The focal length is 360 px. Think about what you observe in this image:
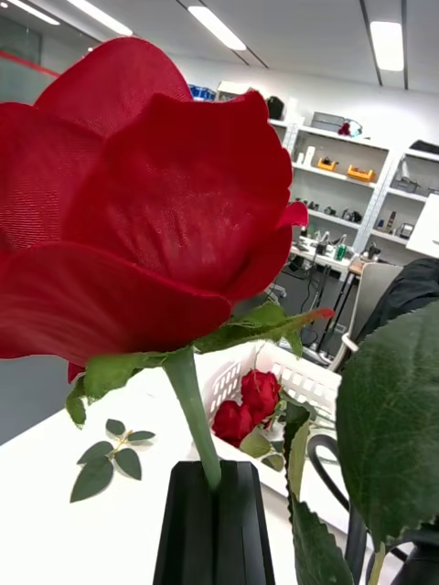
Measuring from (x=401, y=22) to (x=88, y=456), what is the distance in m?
4.737

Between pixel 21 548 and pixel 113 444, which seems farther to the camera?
pixel 113 444

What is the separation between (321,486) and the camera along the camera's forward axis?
1.925ft

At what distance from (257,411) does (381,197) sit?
521.6cm

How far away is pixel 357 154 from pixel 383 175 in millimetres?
514

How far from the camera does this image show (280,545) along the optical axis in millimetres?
487

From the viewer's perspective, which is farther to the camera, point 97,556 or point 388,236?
point 388,236

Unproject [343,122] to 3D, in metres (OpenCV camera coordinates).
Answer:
(1.884, -2.564, 5.329)

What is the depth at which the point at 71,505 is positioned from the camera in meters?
0.468

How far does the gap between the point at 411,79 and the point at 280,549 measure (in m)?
5.910

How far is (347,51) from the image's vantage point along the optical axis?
4.493m

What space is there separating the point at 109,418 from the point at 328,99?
6.147 meters

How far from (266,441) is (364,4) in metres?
4.398

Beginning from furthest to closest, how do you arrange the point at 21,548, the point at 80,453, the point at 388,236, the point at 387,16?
the point at 388,236, the point at 387,16, the point at 80,453, the point at 21,548

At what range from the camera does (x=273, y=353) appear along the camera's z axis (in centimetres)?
79.3

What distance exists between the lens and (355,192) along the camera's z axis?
5.271 metres

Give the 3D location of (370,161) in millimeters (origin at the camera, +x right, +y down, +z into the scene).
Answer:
(2237, -1925, 5200)

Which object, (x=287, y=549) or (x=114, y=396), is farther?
(x=114, y=396)

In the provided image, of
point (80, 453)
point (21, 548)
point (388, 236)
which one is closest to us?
point (21, 548)

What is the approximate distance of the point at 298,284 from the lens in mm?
4241

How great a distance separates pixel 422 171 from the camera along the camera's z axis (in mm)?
4946

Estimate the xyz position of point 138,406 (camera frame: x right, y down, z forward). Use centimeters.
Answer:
(-14.9, 21.5, 67.6)

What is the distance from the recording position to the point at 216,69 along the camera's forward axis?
6.068 meters
